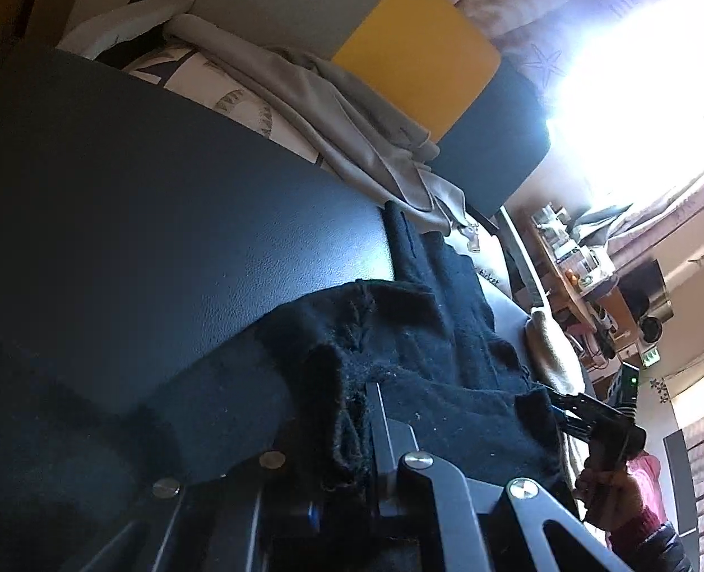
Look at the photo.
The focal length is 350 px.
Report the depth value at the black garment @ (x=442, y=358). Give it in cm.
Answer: It's about 32.8 cm away.
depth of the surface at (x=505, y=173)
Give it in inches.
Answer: The camera is 41.2 in from the surface at (x=505, y=173).
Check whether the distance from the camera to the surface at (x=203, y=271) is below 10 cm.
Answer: no
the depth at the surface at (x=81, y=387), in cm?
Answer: The surface at (x=81, y=387) sits about 12.7 cm away.
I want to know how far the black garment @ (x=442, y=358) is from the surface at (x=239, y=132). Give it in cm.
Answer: About 32.2 cm apart.
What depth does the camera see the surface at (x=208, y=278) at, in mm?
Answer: Its depth is about 219 mm.
